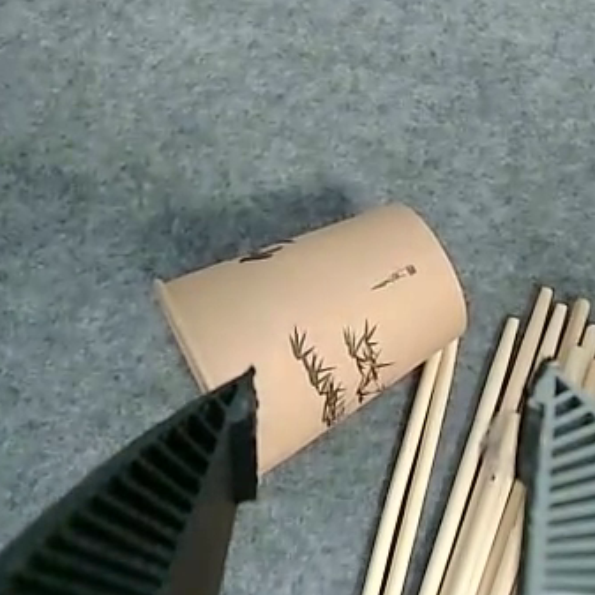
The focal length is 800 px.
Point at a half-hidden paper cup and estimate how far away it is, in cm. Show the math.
Position in the image: (339, 308)
Edges: (200, 383), (434, 235)
Span in the image = sqrt((434 - 200)**2 + (383 - 235)**2) = 277 px
True span ~ 8.9 cm
Depth = focal length * true span / span in the image = 800 * 8.9 / 277 = 25.7 cm
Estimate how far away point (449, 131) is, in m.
0.327
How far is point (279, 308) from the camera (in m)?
0.241
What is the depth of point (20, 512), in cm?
29.0
